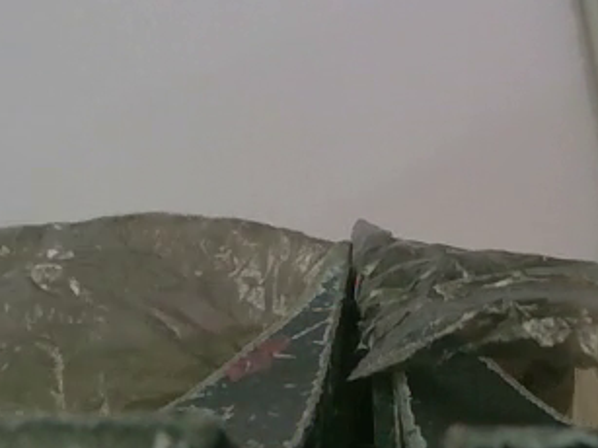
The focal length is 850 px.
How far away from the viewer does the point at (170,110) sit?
66.9 centimetres
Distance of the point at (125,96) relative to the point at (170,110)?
3.7 centimetres
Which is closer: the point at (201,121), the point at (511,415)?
The point at (511,415)
